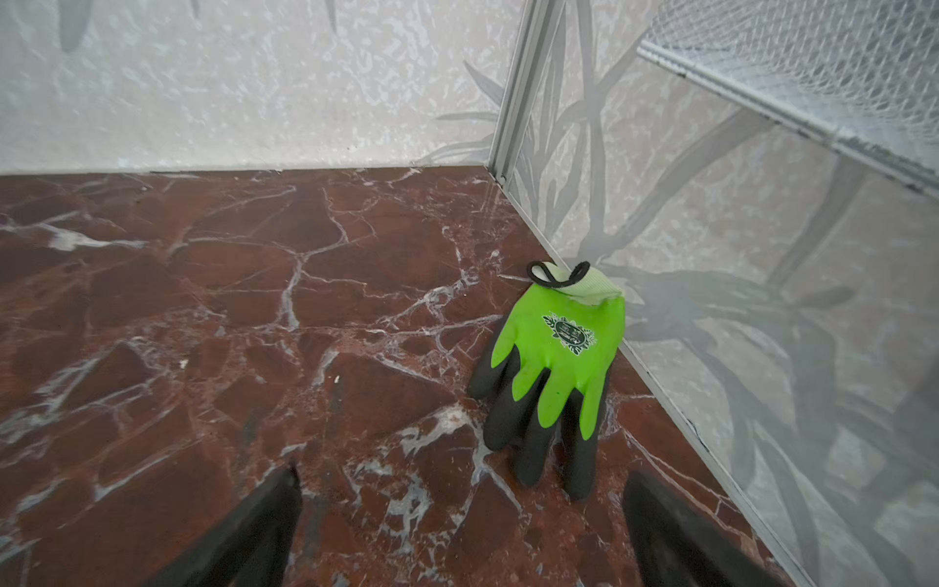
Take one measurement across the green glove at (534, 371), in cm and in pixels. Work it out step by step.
Actual size ~ 9.9 cm
Edge pixels: (480, 360), (605, 386)
Size in pixels = sqrt((605 - 480)**2 + (386 - 360)**2) = 128 px
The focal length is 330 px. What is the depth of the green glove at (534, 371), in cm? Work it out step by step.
Distance from the camera = focal length * actual size / size in pixels = 330 * 9.9 / 128 = 25.5 cm
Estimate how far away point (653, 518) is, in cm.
7.9
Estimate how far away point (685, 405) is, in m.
0.324
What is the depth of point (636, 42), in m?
0.322
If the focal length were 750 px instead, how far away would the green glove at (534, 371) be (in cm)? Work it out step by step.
Distance from the camera = focal length * actual size / size in pixels = 750 * 9.9 / 128 = 58.0 cm
